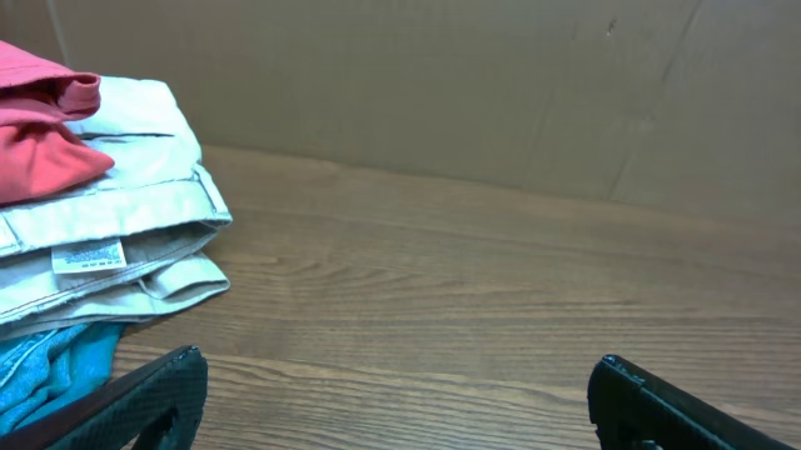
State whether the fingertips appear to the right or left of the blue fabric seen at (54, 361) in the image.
right
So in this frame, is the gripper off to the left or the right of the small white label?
right
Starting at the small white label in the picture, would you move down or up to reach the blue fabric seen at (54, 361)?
down
